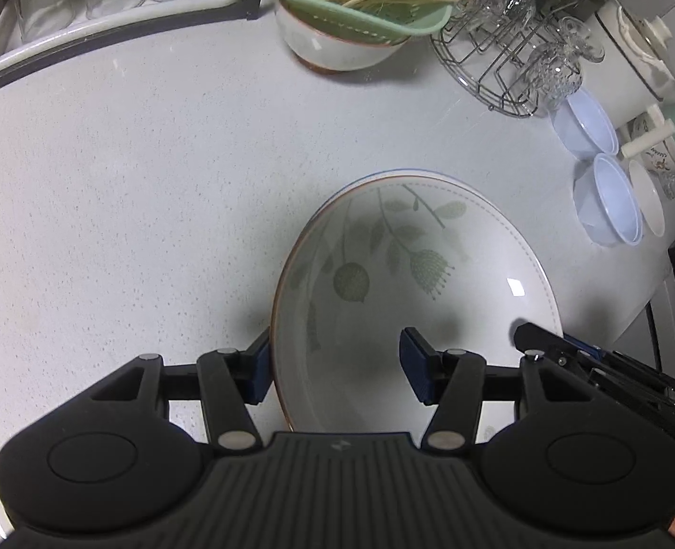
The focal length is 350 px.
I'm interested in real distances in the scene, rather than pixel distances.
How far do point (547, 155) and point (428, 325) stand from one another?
0.935ft

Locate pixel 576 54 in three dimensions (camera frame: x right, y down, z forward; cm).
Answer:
(24.3, -21.9, 24.8)

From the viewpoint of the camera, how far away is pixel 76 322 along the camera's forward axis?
0.174 metres

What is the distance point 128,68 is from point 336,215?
22.5 cm

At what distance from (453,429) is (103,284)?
207 mm

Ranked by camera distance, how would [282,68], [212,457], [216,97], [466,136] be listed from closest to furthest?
[212,457]
[216,97]
[282,68]
[466,136]

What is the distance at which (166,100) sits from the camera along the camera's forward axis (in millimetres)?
223

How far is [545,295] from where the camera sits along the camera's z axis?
19.1 cm

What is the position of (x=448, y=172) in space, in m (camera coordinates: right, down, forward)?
(0.095, -0.086, 0.285)

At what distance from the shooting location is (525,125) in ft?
1.131

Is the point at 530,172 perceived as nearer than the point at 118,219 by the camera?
No

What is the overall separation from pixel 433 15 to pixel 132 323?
0.286 m

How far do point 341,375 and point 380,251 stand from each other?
0.070 metres

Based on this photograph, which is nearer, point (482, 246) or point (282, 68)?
point (482, 246)

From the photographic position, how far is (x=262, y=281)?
0.714 feet

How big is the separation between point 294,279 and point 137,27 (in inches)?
10.58

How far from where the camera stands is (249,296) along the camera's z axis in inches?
8.39

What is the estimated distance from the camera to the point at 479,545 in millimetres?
36

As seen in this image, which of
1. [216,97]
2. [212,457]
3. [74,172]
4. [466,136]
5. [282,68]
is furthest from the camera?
[466,136]

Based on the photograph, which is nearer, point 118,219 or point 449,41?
point 118,219

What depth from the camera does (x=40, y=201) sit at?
17.8 centimetres

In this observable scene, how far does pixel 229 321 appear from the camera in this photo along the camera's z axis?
0.676 feet

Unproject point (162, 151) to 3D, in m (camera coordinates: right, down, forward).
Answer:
(-0.121, -0.083, 0.214)
